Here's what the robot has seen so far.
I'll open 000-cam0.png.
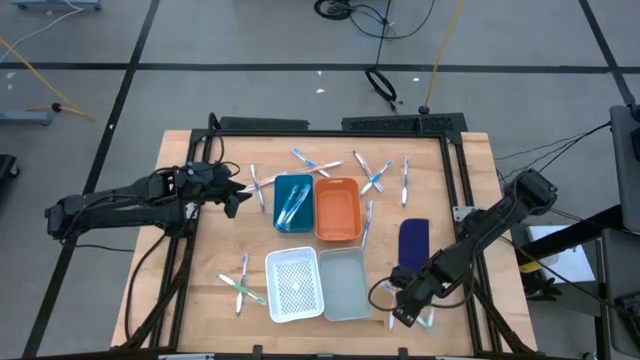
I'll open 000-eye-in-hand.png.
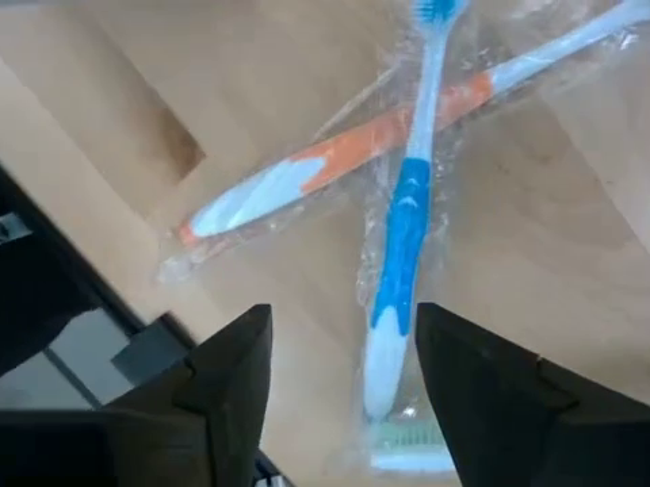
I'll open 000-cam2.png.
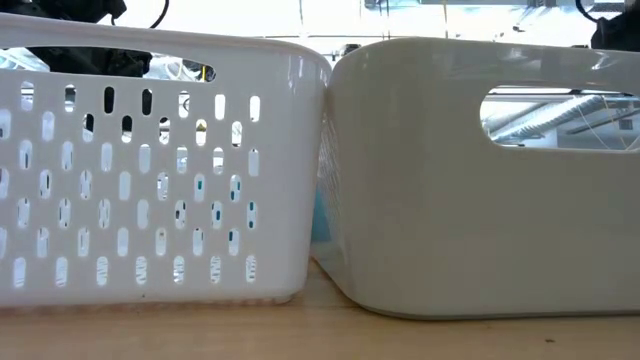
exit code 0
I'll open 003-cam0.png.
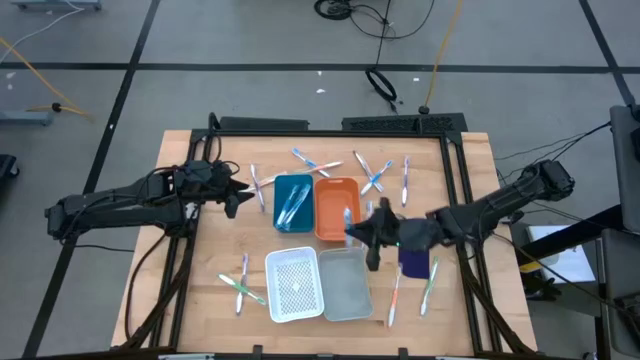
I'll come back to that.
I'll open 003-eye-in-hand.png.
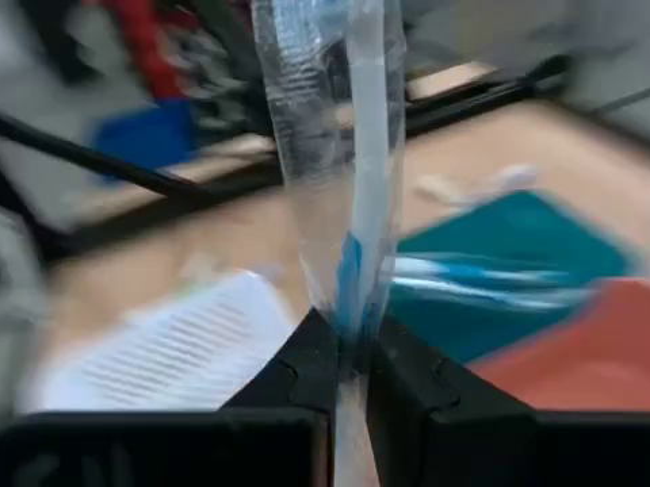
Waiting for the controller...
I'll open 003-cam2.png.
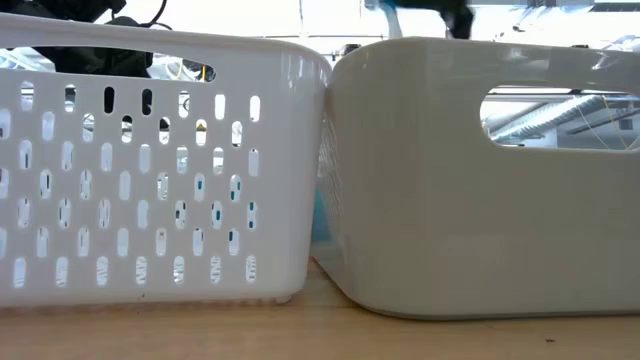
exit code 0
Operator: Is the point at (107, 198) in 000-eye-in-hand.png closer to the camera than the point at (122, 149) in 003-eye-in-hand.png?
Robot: Yes.
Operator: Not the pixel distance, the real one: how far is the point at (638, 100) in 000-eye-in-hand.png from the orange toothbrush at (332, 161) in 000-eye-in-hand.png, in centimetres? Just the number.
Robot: 8.1
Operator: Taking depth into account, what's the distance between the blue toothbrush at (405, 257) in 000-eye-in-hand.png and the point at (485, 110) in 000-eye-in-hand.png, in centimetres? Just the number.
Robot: 4.8
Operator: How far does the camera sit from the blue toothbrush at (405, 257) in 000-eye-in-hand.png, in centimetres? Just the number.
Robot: 13.9
